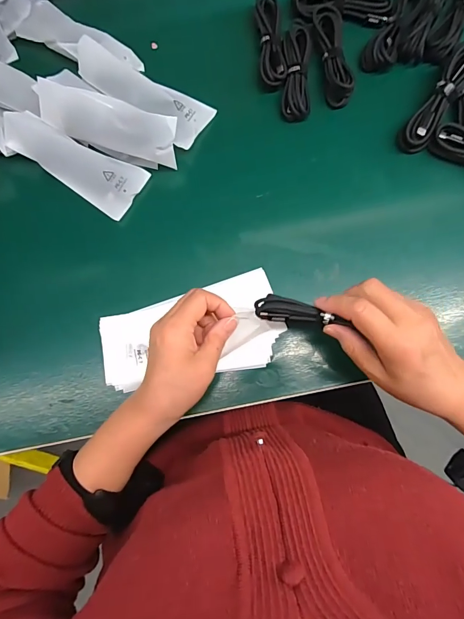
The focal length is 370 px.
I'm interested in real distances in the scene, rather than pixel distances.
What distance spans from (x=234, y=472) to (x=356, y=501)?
2.88 inches

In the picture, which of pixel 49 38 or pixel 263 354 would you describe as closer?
pixel 263 354

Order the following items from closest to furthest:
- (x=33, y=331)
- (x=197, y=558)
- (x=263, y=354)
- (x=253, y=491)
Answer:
(x=197, y=558) → (x=253, y=491) → (x=263, y=354) → (x=33, y=331)

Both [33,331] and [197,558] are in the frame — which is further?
[33,331]

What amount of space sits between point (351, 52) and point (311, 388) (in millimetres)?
390

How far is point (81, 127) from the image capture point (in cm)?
38.8

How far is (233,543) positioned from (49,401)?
263mm

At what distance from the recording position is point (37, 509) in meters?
0.291

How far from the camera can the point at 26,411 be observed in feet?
1.225

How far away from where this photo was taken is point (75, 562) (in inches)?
11.08

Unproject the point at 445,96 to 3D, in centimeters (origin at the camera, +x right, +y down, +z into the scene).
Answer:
(22.1, -22.1, 38.8)

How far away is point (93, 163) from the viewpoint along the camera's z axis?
15.42 inches

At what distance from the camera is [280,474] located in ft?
0.755

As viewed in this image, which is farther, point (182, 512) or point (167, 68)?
point (167, 68)

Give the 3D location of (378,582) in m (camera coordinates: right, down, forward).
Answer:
(0.071, 0.134, 0.182)

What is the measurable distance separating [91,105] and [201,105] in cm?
11.8

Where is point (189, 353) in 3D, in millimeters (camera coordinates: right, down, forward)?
(-36, 37, 307)

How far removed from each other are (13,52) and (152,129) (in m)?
0.242

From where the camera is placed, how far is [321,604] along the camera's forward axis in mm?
176

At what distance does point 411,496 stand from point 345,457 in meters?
0.041

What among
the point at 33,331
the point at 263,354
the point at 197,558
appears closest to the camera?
the point at 197,558

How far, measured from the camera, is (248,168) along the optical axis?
1.329ft

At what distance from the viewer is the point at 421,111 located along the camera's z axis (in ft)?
1.283
